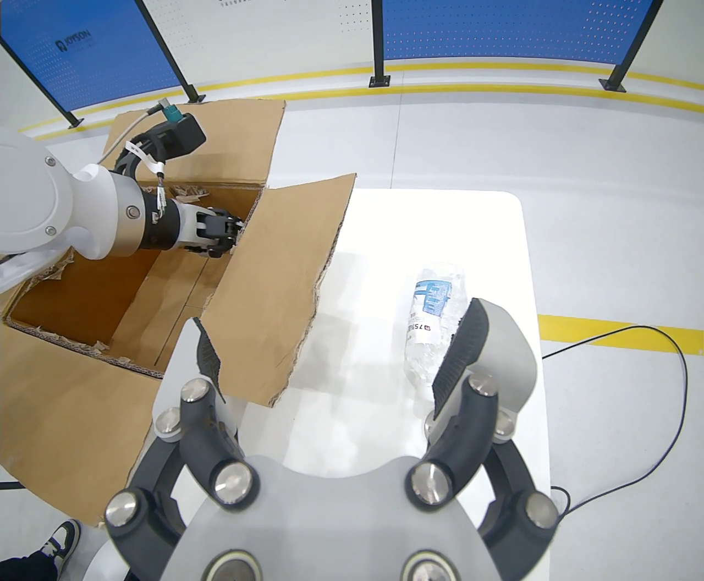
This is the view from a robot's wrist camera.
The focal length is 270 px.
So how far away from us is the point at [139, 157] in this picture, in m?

approx. 0.256 m

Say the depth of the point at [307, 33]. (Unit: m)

approx. 1.645 m

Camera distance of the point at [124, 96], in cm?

approx. 213.1 cm

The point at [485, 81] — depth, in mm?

approx. 1671 mm

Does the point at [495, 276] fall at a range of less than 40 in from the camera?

yep

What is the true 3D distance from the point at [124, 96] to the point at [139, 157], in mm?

approx. 3009 mm

